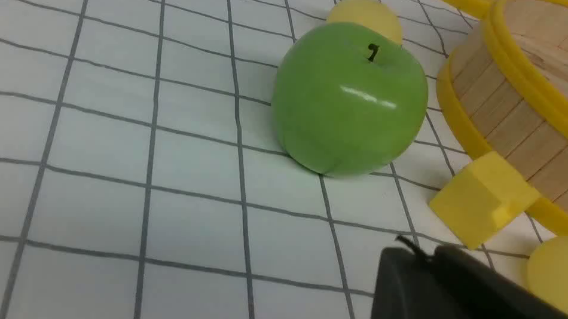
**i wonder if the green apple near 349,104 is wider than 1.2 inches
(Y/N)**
Y

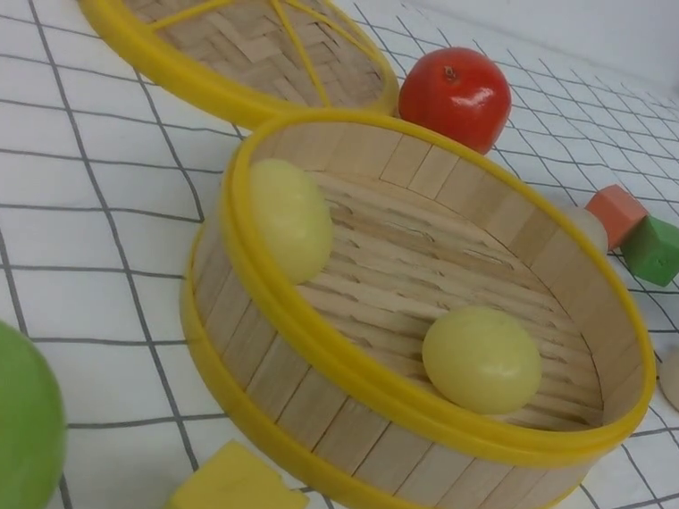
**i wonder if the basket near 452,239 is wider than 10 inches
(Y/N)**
N

